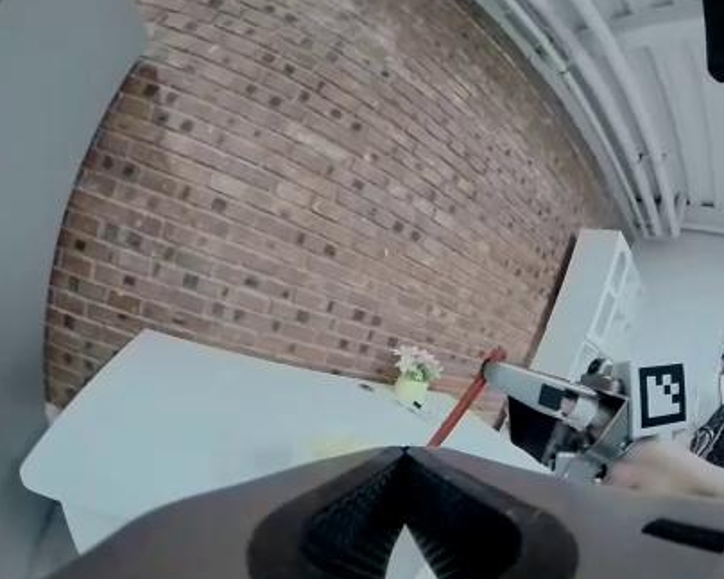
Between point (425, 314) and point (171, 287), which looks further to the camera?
point (425, 314)

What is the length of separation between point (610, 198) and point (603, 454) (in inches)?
95.83

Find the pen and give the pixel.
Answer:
[457,406]

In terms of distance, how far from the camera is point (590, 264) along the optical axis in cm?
121.9

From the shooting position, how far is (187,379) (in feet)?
1.927

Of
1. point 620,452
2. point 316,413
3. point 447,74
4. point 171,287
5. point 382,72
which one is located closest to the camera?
point 620,452

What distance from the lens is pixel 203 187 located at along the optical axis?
0.743 metres

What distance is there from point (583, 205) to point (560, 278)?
560 millimetres

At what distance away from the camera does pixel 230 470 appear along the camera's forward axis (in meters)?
0.384

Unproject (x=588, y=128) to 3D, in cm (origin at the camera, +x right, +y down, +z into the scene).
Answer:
(141.8, -111.2, 126.1)

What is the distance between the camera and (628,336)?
1.462m

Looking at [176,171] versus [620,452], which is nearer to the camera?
[620,452]

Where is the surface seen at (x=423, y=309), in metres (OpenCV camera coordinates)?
(0.252, 0.080, 1.084)

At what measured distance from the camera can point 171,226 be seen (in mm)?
728

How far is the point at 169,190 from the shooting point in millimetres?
710

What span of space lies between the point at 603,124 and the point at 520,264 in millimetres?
1125

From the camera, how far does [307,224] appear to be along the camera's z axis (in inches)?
34.23

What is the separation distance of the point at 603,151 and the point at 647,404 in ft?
7.098
